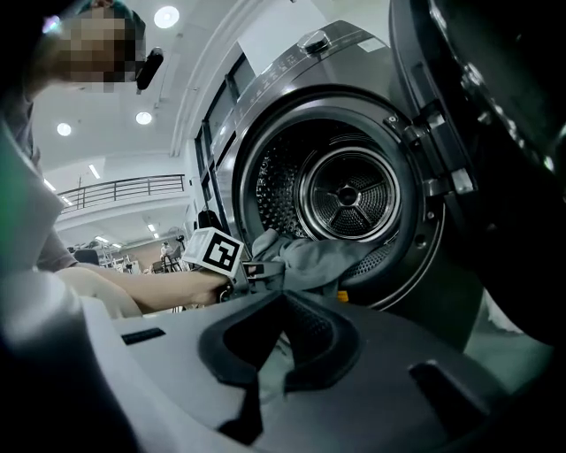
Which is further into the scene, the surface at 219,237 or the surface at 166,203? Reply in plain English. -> Of the surface at 219,237 and the surface at 166,203, the more distant from the viewpoint is the surface at 166,203.
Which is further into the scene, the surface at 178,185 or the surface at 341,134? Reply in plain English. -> Of the surface at 178,185 and the surface at 341,134, the more distant from the viewpoint is the surface at 178,185.
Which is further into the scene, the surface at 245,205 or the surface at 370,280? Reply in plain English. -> Of the surface at 245,205 and the surface at 370,280, the more distant from the viewpoint is the surface at 245,205.
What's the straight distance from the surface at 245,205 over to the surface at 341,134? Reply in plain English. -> Measured point to point, the surface at 245,205 and the surface at 341,134 are 0.550 m apart.
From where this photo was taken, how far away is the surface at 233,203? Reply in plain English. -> The depth of the surface at 233,203 is 0.399 m.
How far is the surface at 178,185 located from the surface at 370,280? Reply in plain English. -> From the surface at 178,185 to the surface at 370,280 it is 5.933 m.
